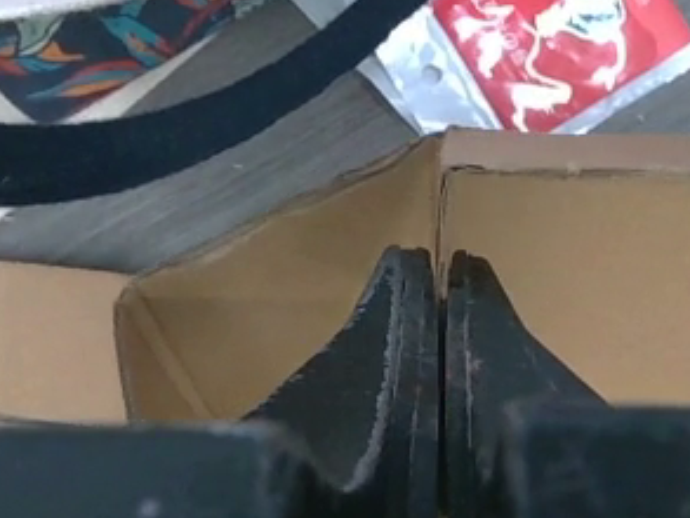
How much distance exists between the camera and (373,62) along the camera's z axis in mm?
342

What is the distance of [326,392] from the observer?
90 millimetres

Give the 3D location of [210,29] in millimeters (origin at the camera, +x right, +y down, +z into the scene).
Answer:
(-47, -82, 330)

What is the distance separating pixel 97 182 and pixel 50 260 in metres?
0.185

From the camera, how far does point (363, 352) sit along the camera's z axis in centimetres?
10.0

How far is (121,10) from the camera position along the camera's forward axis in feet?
0.976

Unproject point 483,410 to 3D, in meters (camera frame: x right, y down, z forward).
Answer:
(0.013, 0.013, 0.084)

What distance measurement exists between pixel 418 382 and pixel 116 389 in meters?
0.280

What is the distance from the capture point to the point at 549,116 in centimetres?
33.4

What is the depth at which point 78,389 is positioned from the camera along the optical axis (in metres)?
0.357

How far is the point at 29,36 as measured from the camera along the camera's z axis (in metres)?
0.285

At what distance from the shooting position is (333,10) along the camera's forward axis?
34.4cm

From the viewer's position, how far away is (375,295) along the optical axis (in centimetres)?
12.1

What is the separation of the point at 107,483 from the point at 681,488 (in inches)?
0.80

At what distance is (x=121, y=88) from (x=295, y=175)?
0.229ft

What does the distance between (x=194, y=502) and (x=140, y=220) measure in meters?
0.333

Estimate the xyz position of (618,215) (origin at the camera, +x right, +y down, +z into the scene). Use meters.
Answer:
(0.057, -0.009, 0.187)
